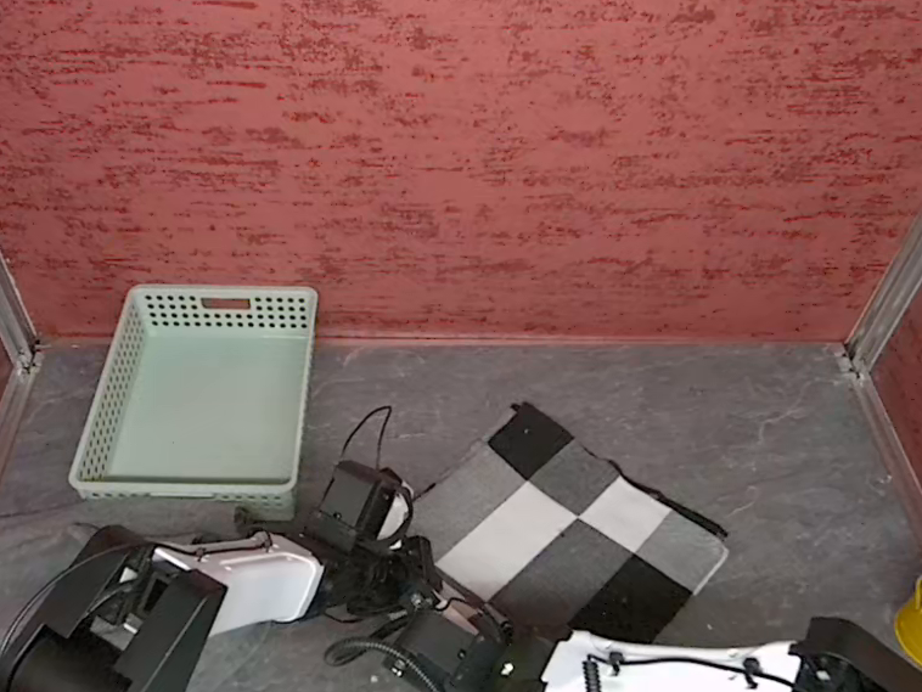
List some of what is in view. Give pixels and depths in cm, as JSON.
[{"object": "pale green plastic basket", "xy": [200, 393], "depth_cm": 119.6}]
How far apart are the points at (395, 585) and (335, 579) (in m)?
0.14
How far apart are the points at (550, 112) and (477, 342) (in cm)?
36.9
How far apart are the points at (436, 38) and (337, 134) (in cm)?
15.6
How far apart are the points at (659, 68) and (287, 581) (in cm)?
67.5
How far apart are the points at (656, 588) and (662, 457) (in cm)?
18.8
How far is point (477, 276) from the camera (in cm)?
117.8
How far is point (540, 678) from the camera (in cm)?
62.2
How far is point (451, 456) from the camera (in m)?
1.11
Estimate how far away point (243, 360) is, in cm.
121.9
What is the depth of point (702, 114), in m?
0.99
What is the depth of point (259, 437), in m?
1.14
